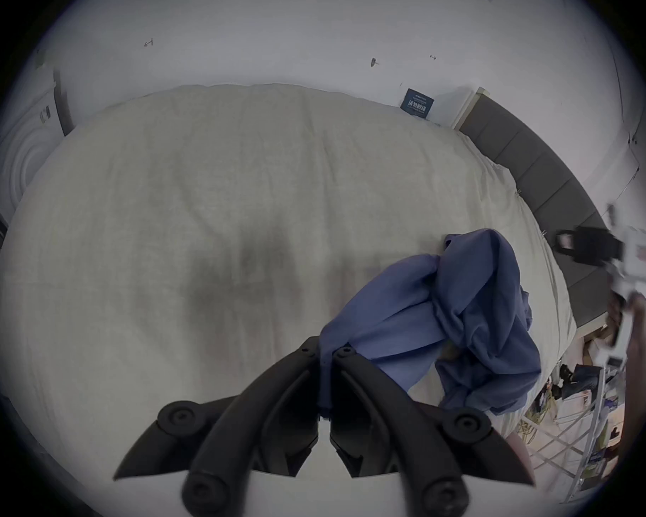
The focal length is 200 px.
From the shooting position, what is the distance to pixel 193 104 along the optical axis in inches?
14.67

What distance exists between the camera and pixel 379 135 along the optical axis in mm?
439

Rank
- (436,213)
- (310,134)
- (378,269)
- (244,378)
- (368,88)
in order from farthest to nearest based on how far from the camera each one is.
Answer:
1. (368,88)
2. (310,134)
3. (436,213)
4. (378,269)
5. (244,378)

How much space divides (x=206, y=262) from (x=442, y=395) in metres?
0.31

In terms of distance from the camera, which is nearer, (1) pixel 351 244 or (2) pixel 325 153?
(1) pixel 351 244

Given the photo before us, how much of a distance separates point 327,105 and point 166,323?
646mm

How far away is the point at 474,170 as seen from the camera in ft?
1.65

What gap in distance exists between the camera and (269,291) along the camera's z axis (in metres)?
0.19

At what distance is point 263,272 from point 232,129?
0.32m

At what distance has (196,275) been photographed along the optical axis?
18.0 cm

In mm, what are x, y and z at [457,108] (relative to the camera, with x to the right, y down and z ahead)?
(746, -839, 739)

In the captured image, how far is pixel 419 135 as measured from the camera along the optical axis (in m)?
0.54

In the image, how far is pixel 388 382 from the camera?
2.58 inches

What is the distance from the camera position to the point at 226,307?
0.17m

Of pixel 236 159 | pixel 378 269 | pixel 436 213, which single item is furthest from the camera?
pixel 436 213

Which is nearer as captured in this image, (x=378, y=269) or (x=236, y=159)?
(x=378, y=269)

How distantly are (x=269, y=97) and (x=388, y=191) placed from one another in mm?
472

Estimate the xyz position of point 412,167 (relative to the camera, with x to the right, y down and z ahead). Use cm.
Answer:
(19.7, -20.1, 38.6)

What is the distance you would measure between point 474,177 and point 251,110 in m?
0.65

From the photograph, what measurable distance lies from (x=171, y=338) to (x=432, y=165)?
593mm

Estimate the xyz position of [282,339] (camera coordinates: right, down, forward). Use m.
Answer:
(-0.038, 0.075, 0.175)

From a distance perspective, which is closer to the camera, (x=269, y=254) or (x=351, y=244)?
(x=269, y=254)

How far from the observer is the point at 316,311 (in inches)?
7.67
